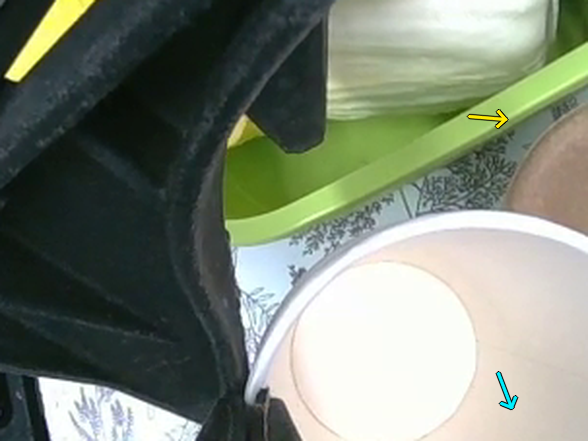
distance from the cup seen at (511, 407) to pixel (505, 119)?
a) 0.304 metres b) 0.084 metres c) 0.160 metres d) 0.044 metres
b

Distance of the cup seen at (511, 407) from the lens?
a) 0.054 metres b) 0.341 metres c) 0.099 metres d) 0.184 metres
d

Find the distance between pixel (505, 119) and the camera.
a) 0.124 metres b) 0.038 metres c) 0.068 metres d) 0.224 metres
d

